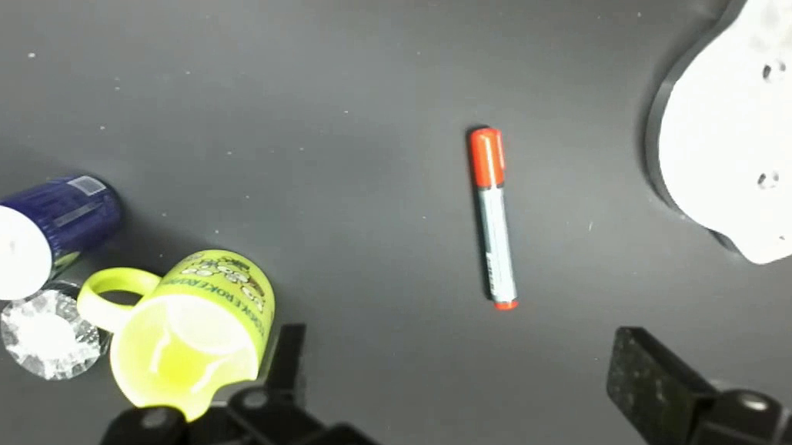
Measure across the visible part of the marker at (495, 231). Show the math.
Physical size ≈ 13.3 cm
Opposite edges: (484, 128), (504, 309)
Apparent size = √((504 - 484)² + (309 - 128)²) = 182 px
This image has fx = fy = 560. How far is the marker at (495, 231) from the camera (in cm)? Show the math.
Depth = focal length × physical size / apparent size = 560 × 13.3 / 182 = 40.9 cm
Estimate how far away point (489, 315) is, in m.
0.435
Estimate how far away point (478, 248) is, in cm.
41.7
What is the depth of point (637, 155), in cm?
39.7
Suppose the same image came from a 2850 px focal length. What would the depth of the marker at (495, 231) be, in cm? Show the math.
Depth = focal length × physical size / apparent size = 2850 × 13.3 / 182 = 208.3 cm
